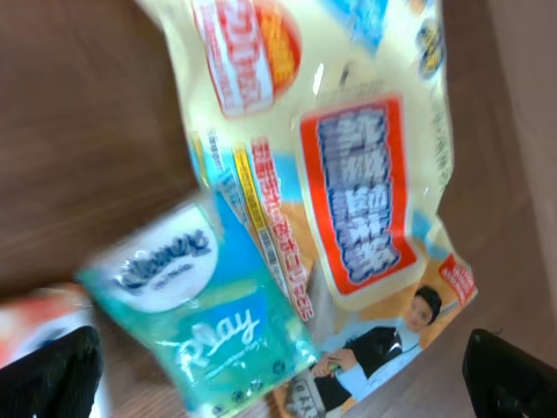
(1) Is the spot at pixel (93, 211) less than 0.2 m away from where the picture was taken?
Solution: Yes.
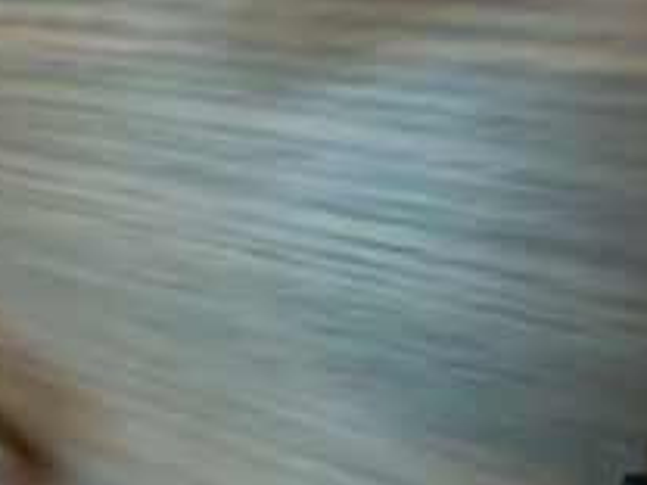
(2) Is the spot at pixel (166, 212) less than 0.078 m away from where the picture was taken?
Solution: No.
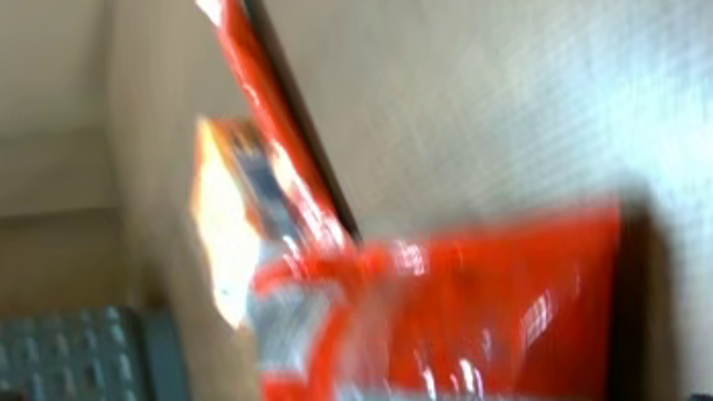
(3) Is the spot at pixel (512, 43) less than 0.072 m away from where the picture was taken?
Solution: No.
